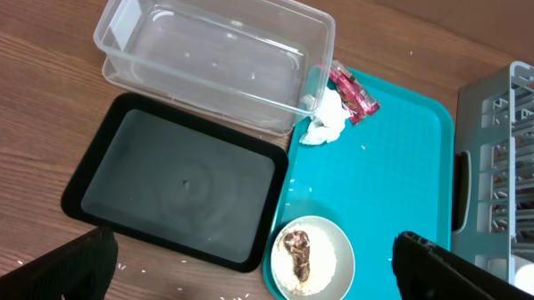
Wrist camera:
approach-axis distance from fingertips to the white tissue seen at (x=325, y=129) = 37 cm.
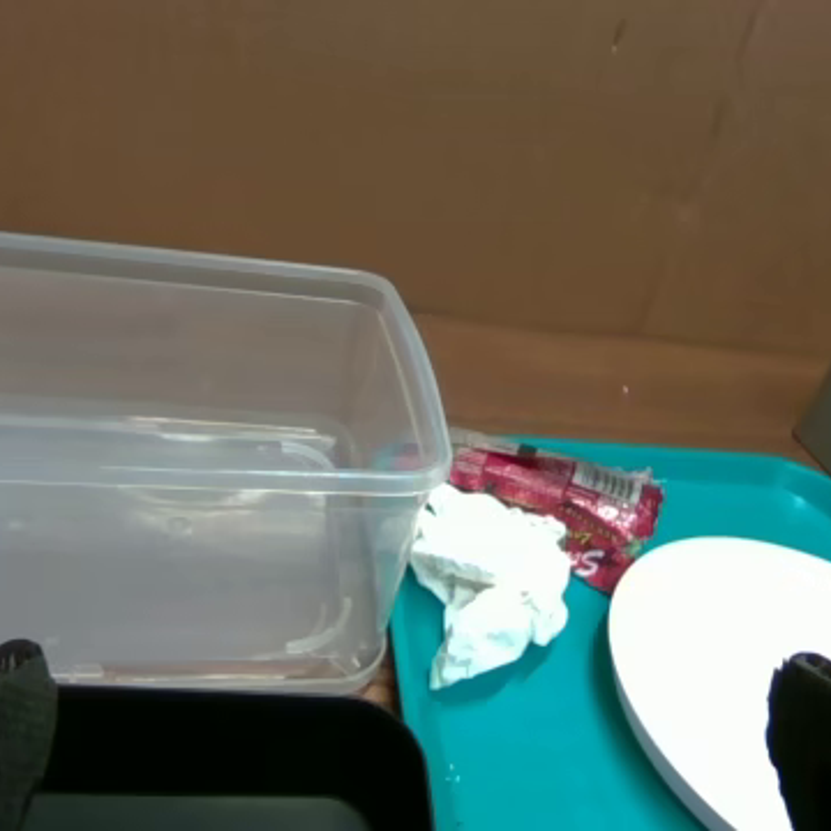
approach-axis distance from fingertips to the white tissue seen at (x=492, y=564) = 19 cm.
